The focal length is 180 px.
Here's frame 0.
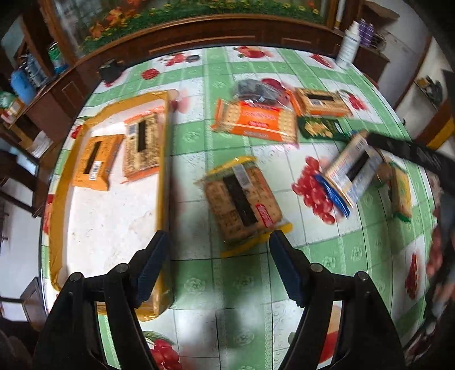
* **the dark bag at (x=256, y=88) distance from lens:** 22.5 cm.
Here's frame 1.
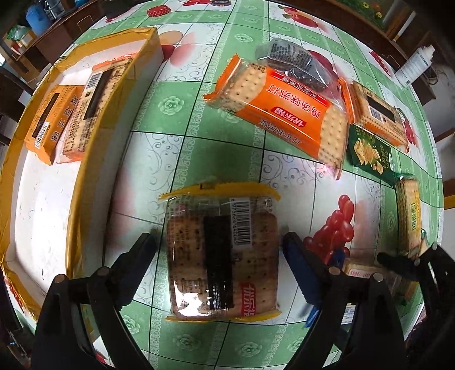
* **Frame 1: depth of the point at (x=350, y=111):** 12.9 cm.
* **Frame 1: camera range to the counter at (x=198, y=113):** 12.7 cm.
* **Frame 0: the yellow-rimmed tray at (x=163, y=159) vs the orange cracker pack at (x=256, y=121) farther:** The orange cracker pack.
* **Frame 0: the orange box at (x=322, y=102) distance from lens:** 22.8 cm.
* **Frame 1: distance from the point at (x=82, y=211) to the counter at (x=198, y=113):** 10.7 cm.
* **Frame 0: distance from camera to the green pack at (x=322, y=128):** 21.7 cm.
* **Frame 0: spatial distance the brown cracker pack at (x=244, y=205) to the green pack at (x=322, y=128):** 17.1 cm.
